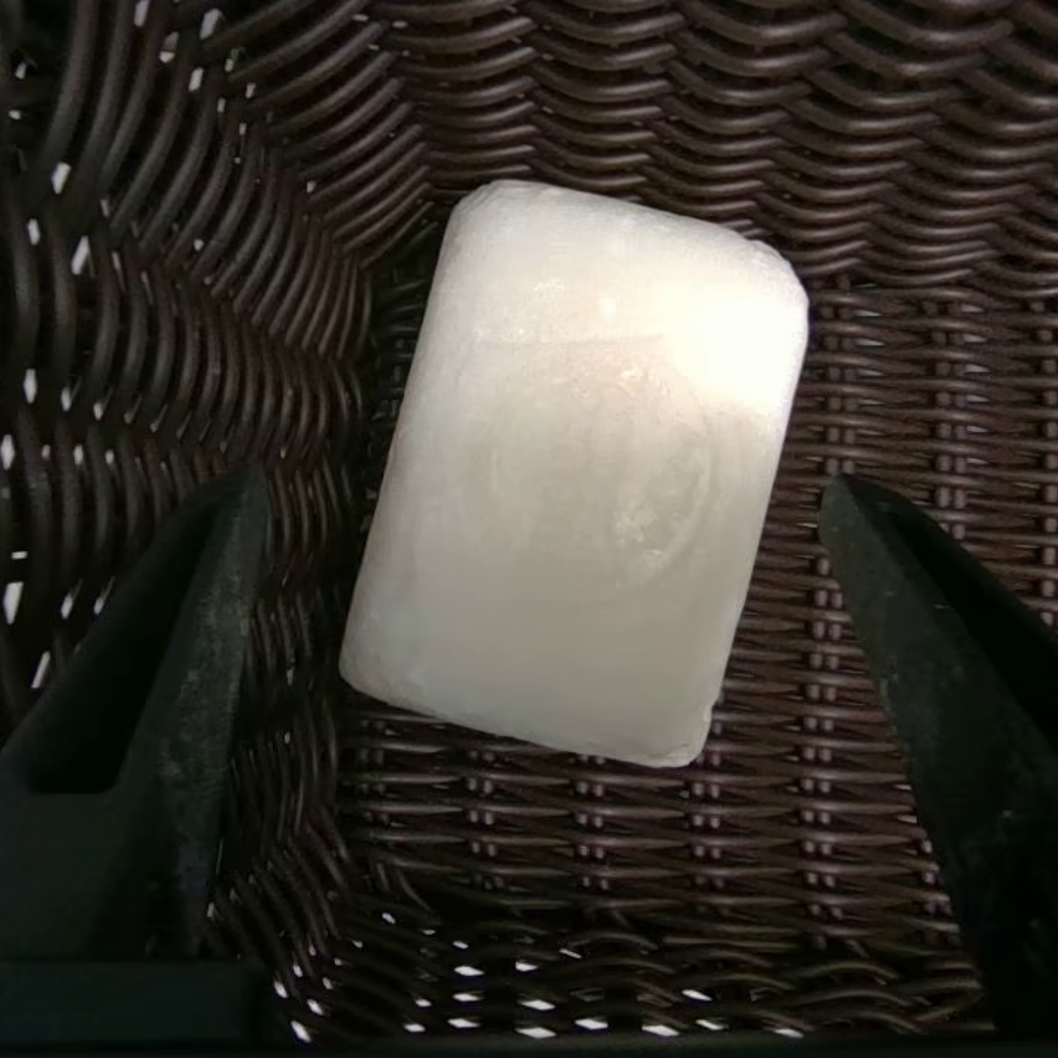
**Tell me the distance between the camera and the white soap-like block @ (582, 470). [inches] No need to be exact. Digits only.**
6

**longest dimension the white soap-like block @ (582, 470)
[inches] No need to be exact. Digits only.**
3

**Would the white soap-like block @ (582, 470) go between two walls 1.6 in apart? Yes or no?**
no

